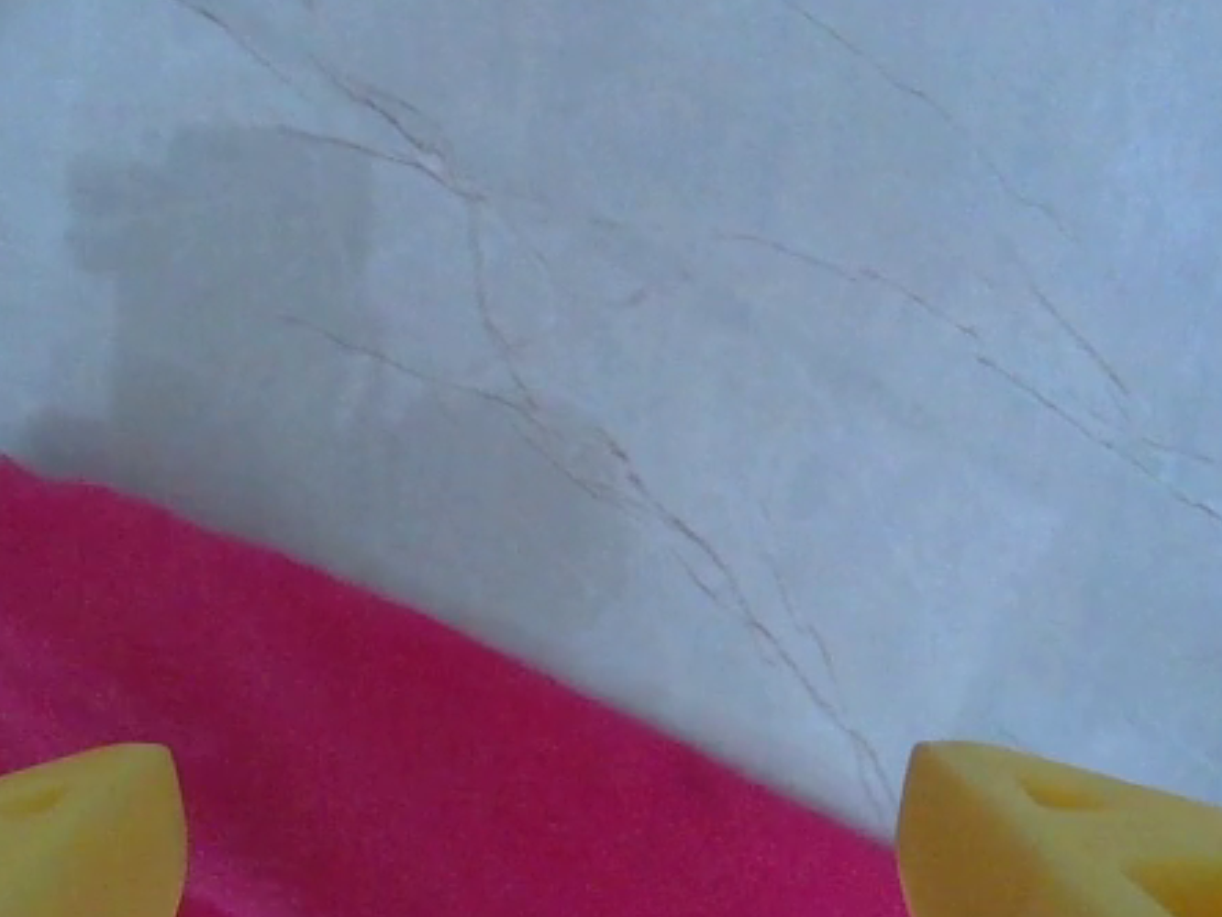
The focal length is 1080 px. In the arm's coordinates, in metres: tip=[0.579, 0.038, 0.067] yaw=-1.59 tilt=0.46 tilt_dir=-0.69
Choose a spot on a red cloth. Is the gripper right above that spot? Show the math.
Red cloth: pixel (452, 855)
Going straight down, the gripper lands at: (444, 654)
Error right in the image ≈ 0.000 m
Error up in the image ≈ -0.026 m
Image right, in the arm's axes = (cos(yaw), sin(yaw)) = (cos(-1.59), sin(-1.59)) = (-0.019, -1.000)
Image up, in the arm's axes = (-sin(yaw), cos(yaw)) = (1.000, -0.019)
Move = error right * image right + error up * image up = 0.000 * (-0.019, -1.000) + (-0.026) * (1.000, -0.019) = (-0.026, 0.000) m
Goal = tip + move = (0.579, 0.038) + (-0.026, 0.000) = (0.553, 0.038) m
Distance to move = sqrt((-0.026)^2 + 0.000^2) = 0.026 m
Lined up (within 0.02 m)? 0.026 >= 0.02, so no
